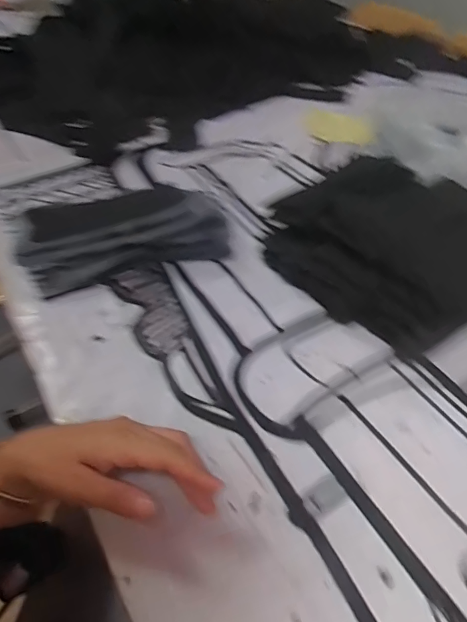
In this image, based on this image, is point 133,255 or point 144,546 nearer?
point 144,546

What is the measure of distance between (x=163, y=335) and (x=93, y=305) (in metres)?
0.10

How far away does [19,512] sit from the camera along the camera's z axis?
378 millimetres

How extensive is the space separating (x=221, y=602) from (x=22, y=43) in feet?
4.75

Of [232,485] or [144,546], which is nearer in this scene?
[144,546]

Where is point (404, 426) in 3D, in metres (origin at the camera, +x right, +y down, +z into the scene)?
(0.158, 0.106, 0.413)

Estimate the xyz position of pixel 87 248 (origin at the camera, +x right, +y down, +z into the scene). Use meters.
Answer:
(-0.177, -0.076, 0.544)

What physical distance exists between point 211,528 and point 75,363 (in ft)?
0.75

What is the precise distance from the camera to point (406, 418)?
420mm

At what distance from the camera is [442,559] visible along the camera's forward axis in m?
0.34

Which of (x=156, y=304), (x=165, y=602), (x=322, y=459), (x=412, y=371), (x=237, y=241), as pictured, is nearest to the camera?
(x=165, y=602)

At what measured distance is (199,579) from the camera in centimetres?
32.6

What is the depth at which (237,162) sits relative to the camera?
812 millimetres

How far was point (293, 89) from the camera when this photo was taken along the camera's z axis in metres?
1.12

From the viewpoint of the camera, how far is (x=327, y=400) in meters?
0.44

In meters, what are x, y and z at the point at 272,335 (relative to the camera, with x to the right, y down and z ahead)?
(0.043, 0.027, 0.497)

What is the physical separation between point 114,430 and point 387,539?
0.23m

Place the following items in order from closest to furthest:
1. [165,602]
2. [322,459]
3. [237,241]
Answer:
1. [165,602]
2. [322,459]
3. [237,241]

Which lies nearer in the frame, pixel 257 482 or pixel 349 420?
pixel 257 482

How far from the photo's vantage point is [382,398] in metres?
0.44

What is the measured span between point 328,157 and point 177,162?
0.907 ft

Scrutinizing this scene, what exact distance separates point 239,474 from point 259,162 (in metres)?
0.58

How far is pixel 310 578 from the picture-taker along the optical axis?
1.071 ft
